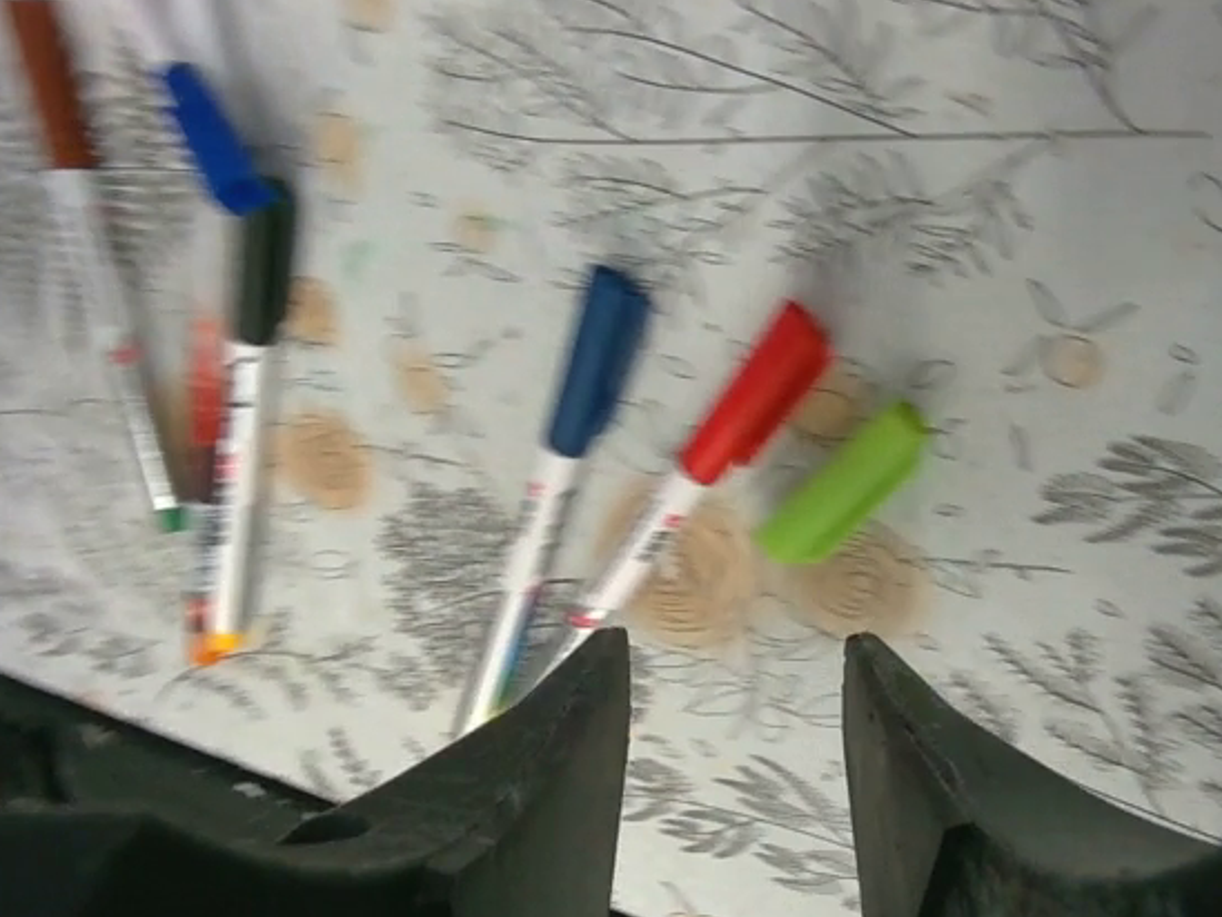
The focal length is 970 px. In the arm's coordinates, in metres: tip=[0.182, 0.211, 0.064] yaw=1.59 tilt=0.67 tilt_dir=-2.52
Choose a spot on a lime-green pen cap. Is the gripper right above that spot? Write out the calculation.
Lime-green pen cap: at (833, 504)
Spot straight below the gripper: (848, 540)
Offset right in the image ~ -0.003 m
Offset up in the image ~ 0.008 m
Image right, in the arm's axes = (cos(yaw), sin(yaw)) = (cos(1.59), sin(1.59)) = (-0.019, 1.000)
Image up, in the arm's axes = (-sin(yaw), cos(yaw)) = (-1.000, -0.019)
Move = offset right * image right + offset up * image up = -0.003 * (-0.019, 1.000) + 0.008 * (-1.000, -0.019) = (-0.008, -0.003) m
Target = tip + move = (0.182, 0.211) + (-0.008, -0.003) = (0.174, 0.208) m
Distance to move = sqrt((-0.008)**2 + (-0.003)**2) = 0.009 m
Lined up (within 0.02 m)? 0.009 < 0.02, so yes
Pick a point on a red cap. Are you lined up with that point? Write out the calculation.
Red cap: at (789, 361)
Spot straight below the gripper: (848, 540)
Offset right in the image ~ -0.012 m
Offset up in the image ~ 0.036 m
Image right, in the arm's axes = (cos(yaw), sin(yaw)) = (cos(1.59), sin(1.59)) = (-0.019, 1.000)
Image up, in the arm's axes = (-sin(yaw), cos(yaw)) = (-1.000, -0.019)
Move = offset right * image right + offset up * image up = -0.012 * (-0.019, 1.000) + 0.036 * (-1.000, -0.019) = (-0.036, -0.013) m
Target = tip + move = (0.182, 0.211) + (-0.036, -0.013) = (0.146, 0.198) m
Distance to move = sqrt((-0.036)**2 + (-0.013)**2) = 0.038 m
Lined up (within 0.02 m)? 0.038 >= 0.02, so no
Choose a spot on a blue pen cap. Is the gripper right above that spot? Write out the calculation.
Blue pen cap: at (611, 326)
Spot straight below the gripper: (848, 540)
Offset right in the image ~ -0.051 m
Offset up in the image ~ 0.041 m
Image right, in the arm's axes = (cos(yaw), sin(yaw)) = (cos(1.59), sin(1.59)) = (-0.019, 1.000)
Image up, in the arm's axes = (-sin(yaw), cos(yaw)) = (-1.000, -0.019)
Move = offset right * image right + offset up * image up = -0.051 * (-0.019, 1.000) + 0.041 * (-1.000, -0.019) = (-0.040, -0.052) m
Target = tip + move = (0.182, 0.211) + (-0.040, -0.052) = (0.142, 0.159) m
Distance to move = sqrt((-0.040)**2 + (-0.052)**2) = 0.066 m
Lined up (within 0.02 m)? 0.066 >= 0.02, so no
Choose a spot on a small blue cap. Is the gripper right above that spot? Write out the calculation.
Small blue cap: at (223, 165)
Spot straight below the gripper: (848, 540)
Offset right in the image ~ -0.141 m
Offset up in the image ~ 0.073 m
Image right, in the arm's axes = (cos(yaw), sin(yaw)) = (cos(1.59), sin(1.59)) = (-0.019, 1.000)
Image up, in the arm's axes = (-sin(yaw), cos(yaw)) = (-1.000, -0.019)
Move = offset right * image right + offset up * image up = -0.141 * (-0.019, 1.000) + 0.073 * (-1.000, -0.019) = (-0.070, -0.142) m
Target = tip + move = (0.182, 0.211) + (-0.070, -0.142) = (0.112, 0.069) m
Distance to move = sqrt((-0.070)**2 + (-0.142)**2) = 0.158 m
Lined up (within 0.02 m)? 0.158 >= 0.02, so no
